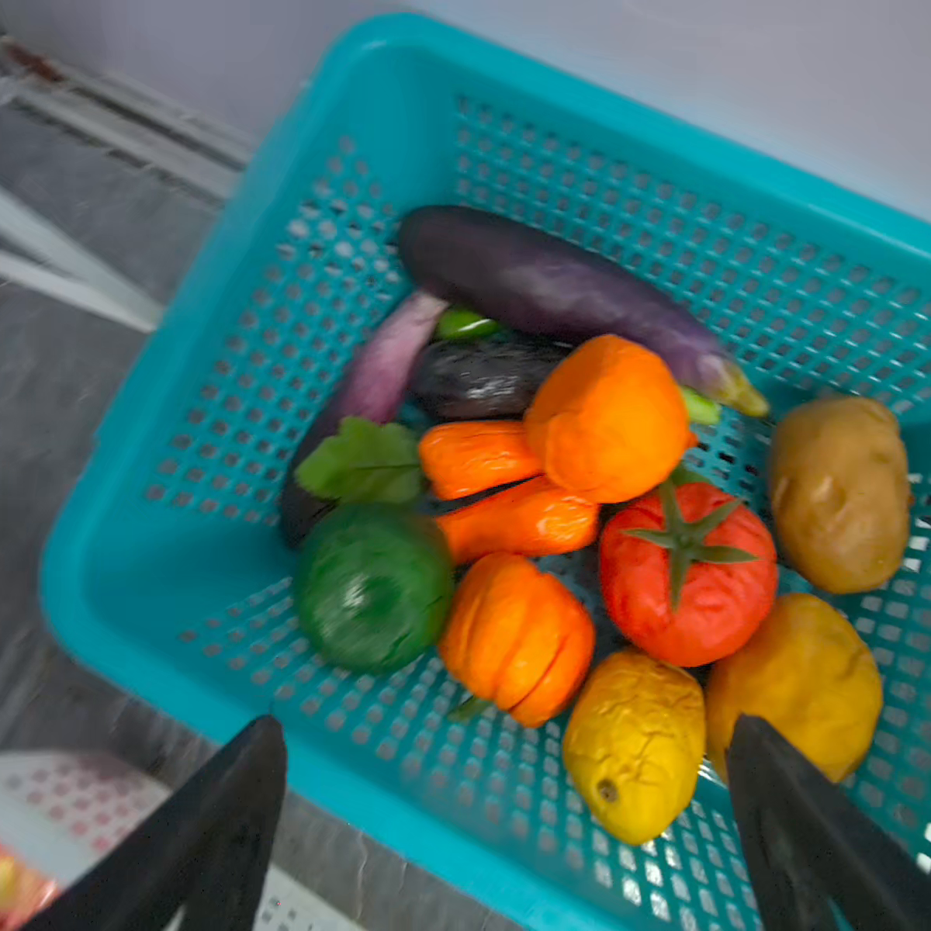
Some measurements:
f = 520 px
**Question:** If someone blew on the tomato @ [685, 565] from the side facing the middle of the photo, which way would it drift in the image, right or left?
**Answer:** right

**Question:** If the tomato @ [685, 565] slid straight toward the gripper, which way would it move across this image, right or left?
**Answer:** left

